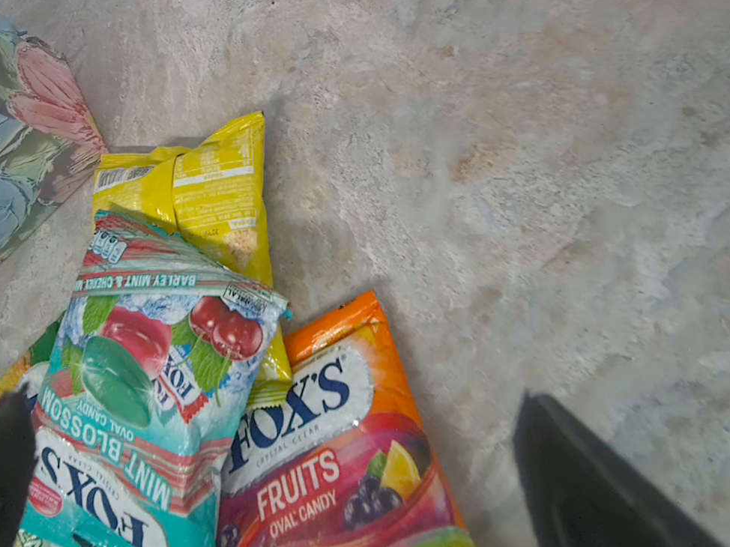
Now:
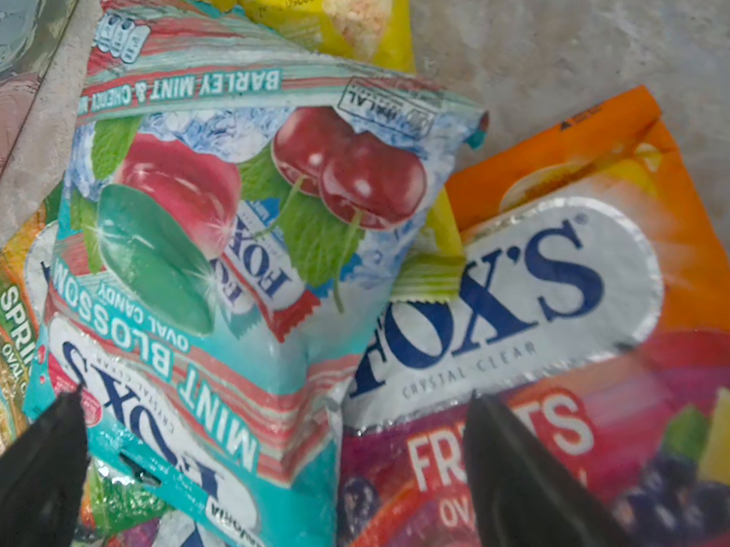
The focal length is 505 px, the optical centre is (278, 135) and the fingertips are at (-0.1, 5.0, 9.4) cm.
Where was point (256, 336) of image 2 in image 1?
[174, 422]
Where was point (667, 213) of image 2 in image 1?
[378, 354]
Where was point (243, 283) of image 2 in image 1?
[169, 392]
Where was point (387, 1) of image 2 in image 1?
[254, 239]
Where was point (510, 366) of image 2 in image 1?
[307, 439]
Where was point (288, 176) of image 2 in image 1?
[196, 332]
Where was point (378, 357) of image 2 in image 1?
[245, 445]
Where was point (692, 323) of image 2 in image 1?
[384, 408]
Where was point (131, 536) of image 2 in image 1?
out of view
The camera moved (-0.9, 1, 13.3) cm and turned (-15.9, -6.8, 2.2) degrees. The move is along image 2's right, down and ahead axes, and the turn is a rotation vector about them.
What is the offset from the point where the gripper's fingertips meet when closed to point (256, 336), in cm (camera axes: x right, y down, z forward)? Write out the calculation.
In image 1: (174, 422)
Lens distortion: small, but non-square pixels can throw off triangulation
Depth by eye ≈ 12.0 cm
Right of the camera ≈ -0.5 cm
Down from the camera ≈ 4.5 cm
From the fingertips = (right, down, depth) - fingertips = (-0.5, 4.5, 12.0) - (-0.1, 5.0, 9.4) = (-0.4, -0.5, 2.6) cm
Between the fingers? no
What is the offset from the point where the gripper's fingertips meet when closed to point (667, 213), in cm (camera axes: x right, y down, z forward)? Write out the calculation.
In image 1: (378, 354)
Lens distortion: small
Corrected for the turn = (378, 354) rotated by (15.9, 6.8, -2.2) degrees = (438, 201)
Parallax in x = 438 - 667 = -229 px
Pixels from centre = 438 - 278 = 160 px
Depth = (focal length * move right - pixels from centre * move ahead) / parallax = (505 * (-0.9) - 160 * 13.3) / (-229) = (-454.5 - 2128) / (-229) = -2582.5 / (-229) = 11.3 cm
Right of the camera ≈ 8.8 cm
Down from the camera ≈ 1.6 cm
From the fingertips = (right, down, depth) - fingertips = (8.8, 1.6, 11.3) - (-0.1, 5.0, 9.4) = (8.9, -3.4, 1.9) cm
Between the fingers? no
